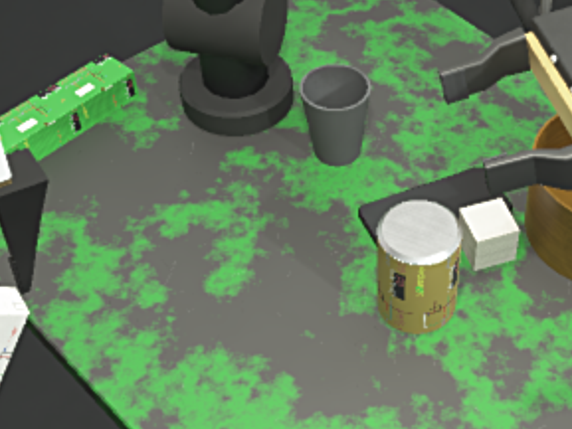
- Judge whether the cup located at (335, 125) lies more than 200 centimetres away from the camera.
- Nope
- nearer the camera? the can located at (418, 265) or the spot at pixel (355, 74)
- The can located at (418, 265)
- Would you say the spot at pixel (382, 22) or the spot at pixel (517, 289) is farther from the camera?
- The spot at pixel (382, 22)
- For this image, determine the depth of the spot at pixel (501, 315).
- Approx. 97.5 centimetres
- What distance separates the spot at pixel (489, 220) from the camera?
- Approx. 99.6 centimetres
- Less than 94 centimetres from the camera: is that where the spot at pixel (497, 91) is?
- Nope
